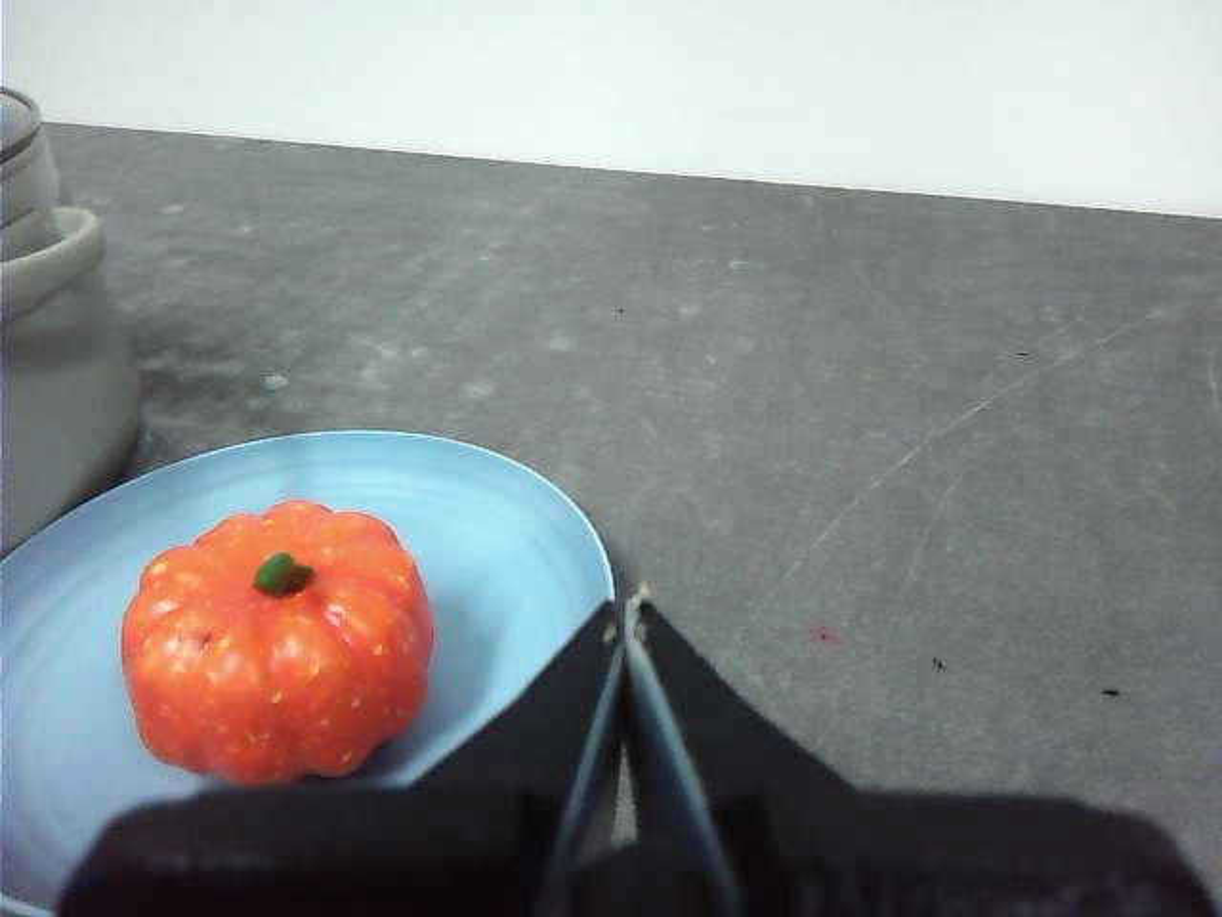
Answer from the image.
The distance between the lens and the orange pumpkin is eight inches.
